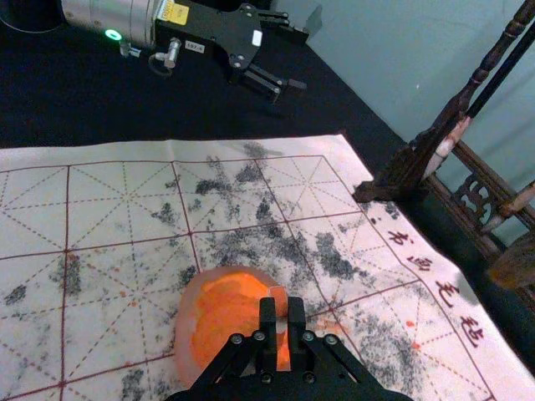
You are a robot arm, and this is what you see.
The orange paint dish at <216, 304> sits 24 cm from the camera.
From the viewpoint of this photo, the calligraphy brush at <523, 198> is 25 cm away.
